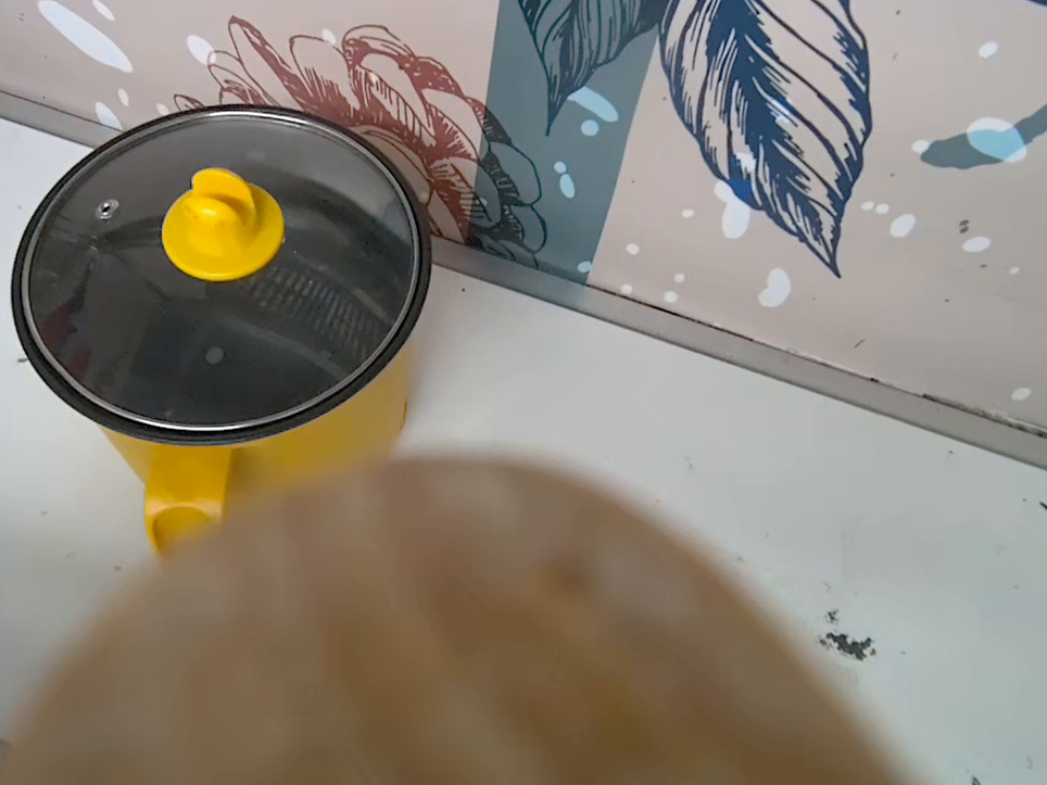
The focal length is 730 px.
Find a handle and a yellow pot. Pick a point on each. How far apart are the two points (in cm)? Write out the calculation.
Handle: pixel (186, 478), depth ≈ 27.2 cm
Yellow pot: pixel (222, 261), depth ≈ 29.5 cm
Gap in the image plane ≈ 7.9 cm
Depth gap = 29.5 − 27.2 = 2.3 cm
Total distance = √(gap in the image plane² + depth gap²) = √(7.9² + 2.3²) = 8.2 cm
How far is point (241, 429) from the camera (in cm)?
27.8
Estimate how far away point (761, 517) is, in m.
0.409
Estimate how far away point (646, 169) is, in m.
0.430
